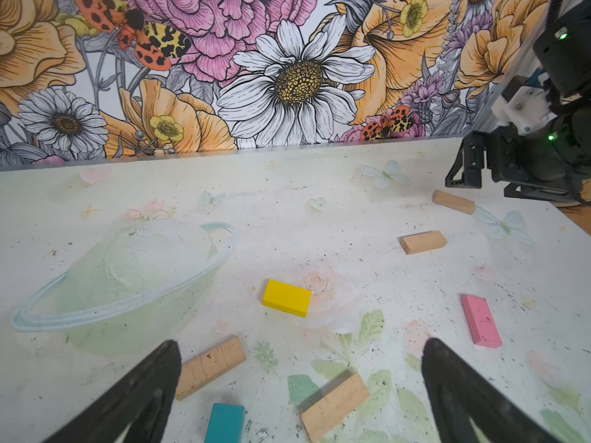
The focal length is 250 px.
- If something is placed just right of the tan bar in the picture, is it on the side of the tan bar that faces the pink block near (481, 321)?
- yes
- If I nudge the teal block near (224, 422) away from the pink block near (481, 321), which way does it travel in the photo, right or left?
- left
